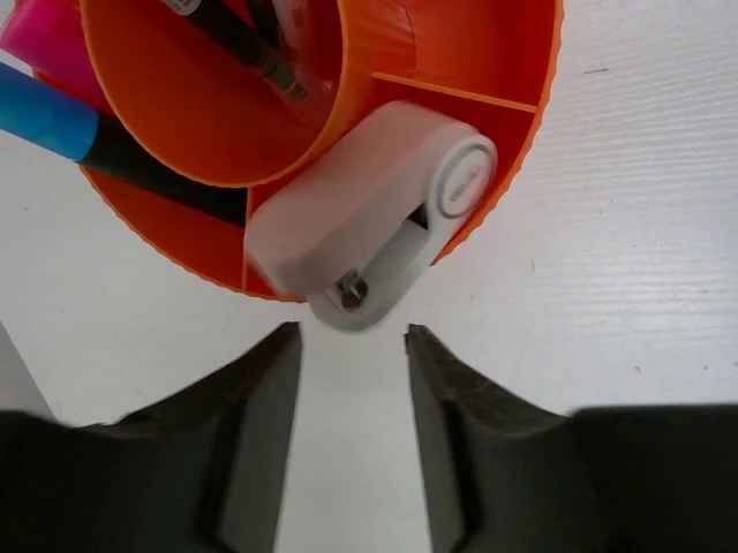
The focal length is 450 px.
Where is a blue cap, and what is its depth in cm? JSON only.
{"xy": [39, 114], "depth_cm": 11.9}
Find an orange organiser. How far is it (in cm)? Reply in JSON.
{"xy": [473, 60], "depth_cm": 17.9}
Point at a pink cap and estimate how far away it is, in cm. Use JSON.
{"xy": [42, 33], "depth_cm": 11.6}
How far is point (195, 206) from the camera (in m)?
0.15
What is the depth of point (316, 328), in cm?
26.3
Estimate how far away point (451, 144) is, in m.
0.10
